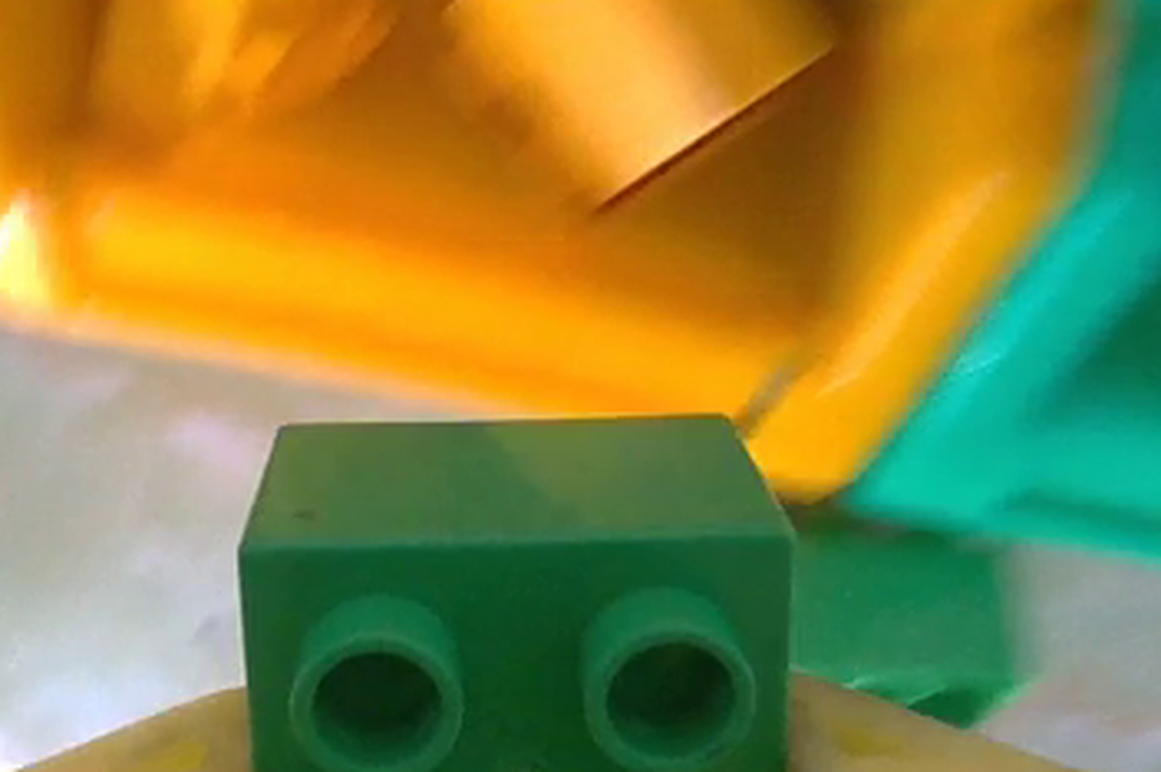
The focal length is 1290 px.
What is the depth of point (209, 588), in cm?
20.4
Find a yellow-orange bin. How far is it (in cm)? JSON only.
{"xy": [789, 282], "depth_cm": 16.1}
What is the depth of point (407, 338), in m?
0.161
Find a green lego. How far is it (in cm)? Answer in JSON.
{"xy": [519, 628], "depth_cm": 7.2}
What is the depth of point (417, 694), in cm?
7.4
